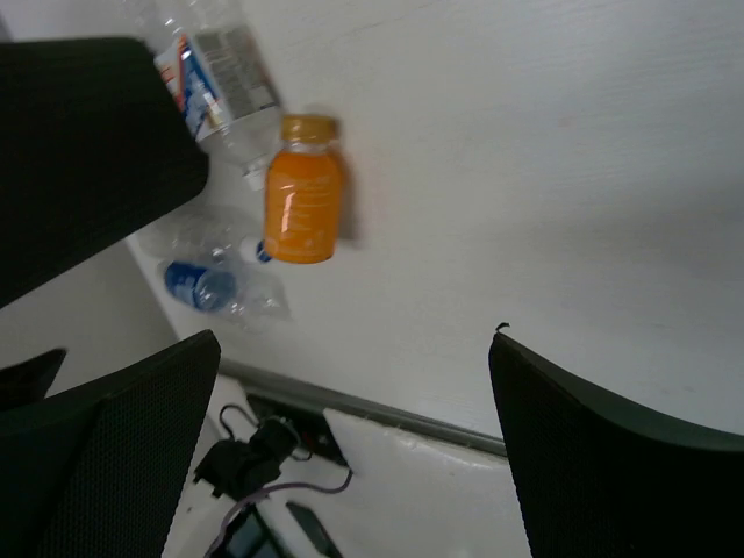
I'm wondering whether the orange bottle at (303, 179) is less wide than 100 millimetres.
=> Yep
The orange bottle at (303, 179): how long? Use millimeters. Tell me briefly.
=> It's about 122 millimetres long.
